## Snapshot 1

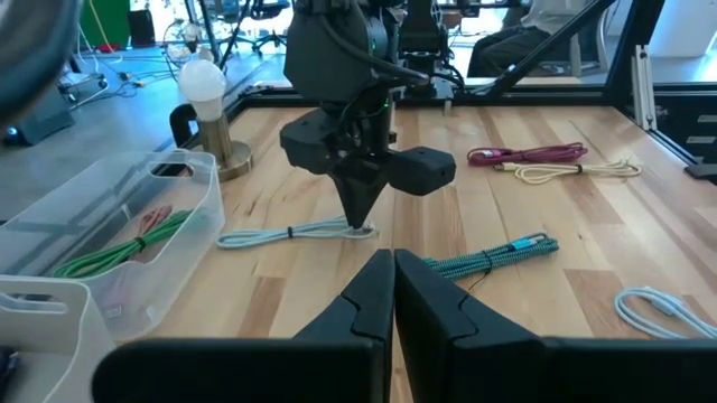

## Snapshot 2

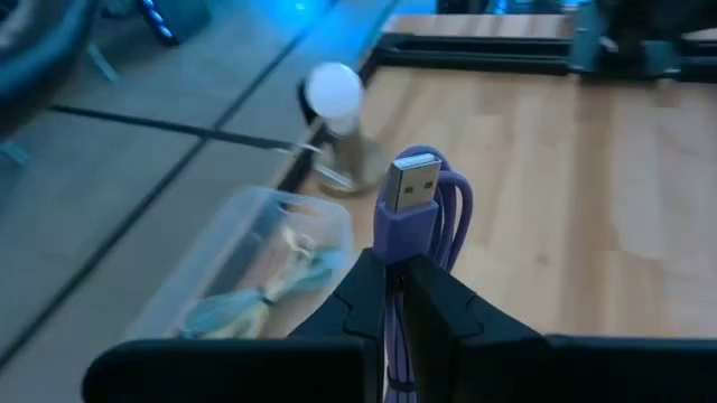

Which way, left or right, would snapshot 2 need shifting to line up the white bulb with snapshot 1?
left
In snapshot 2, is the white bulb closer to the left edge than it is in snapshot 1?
no
